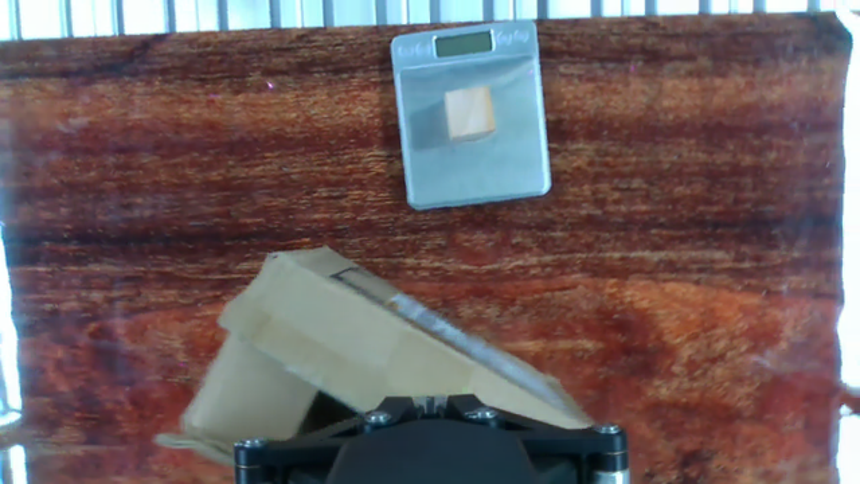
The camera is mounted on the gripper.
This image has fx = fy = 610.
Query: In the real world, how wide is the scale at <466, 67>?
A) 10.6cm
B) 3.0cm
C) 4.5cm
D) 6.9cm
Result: A
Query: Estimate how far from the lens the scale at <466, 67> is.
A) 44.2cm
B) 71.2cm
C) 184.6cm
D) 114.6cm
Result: A
